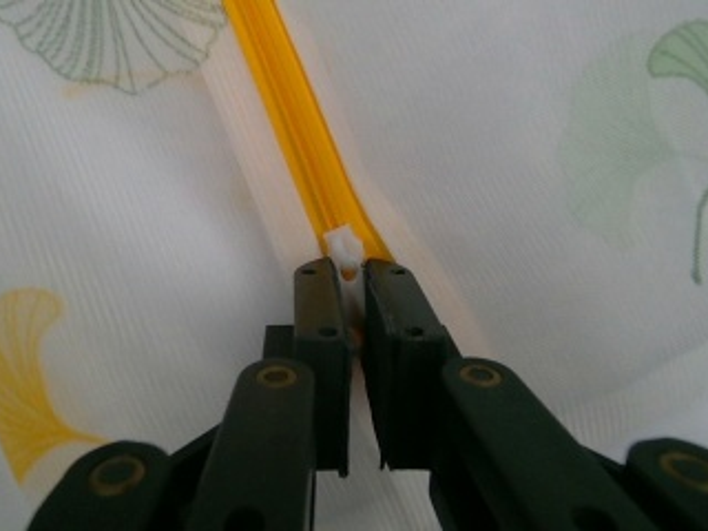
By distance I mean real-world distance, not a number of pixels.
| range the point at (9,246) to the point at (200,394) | 2 in |
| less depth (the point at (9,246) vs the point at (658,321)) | the point at (9,246) |
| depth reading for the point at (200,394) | 5 in |
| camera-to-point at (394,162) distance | 5 in |
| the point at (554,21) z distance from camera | 5 in |
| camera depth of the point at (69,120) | 4 in |
